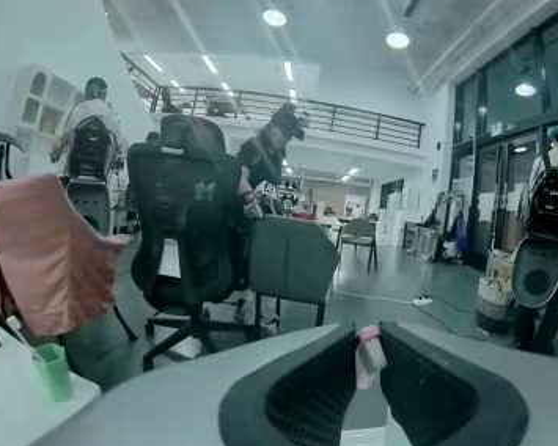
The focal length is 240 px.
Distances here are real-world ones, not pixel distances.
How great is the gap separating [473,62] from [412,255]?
4.585 metres

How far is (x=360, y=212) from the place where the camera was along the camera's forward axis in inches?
259.91

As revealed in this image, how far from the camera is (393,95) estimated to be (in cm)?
542.0

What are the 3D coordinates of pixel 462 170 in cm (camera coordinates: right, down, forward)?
(390.6, -116.2, 400.6)

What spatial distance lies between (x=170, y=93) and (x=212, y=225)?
260.47 inches

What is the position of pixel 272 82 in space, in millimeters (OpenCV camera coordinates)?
(-350, -3688, 5871)

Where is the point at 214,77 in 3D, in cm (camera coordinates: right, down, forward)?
(-194.6, -383.3, 604.2)

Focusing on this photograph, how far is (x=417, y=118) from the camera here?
17.637ft

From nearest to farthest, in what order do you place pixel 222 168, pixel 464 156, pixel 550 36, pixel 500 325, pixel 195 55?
pixel 222 168
pixel 500 325
pixel 550 36
pixel 464 156
pixel 195 55

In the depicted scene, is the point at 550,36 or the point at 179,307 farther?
the point at 550,36

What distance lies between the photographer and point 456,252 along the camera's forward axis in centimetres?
360.7

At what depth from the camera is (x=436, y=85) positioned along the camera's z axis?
4737mm

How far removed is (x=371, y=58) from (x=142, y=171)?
20.805 ft

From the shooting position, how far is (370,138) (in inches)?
216.99

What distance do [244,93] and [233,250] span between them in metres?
5.946

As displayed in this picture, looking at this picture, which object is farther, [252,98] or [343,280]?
[252,98]

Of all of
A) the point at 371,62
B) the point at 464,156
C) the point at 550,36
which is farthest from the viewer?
the point at 371,62

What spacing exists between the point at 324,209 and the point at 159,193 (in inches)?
236.95

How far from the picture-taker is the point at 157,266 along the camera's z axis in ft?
3.329

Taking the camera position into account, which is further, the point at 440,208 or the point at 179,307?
the point at 440,208

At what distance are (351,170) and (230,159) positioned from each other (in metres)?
6.093

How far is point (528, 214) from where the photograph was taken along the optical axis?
3.031 ft

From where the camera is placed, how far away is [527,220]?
930 mm
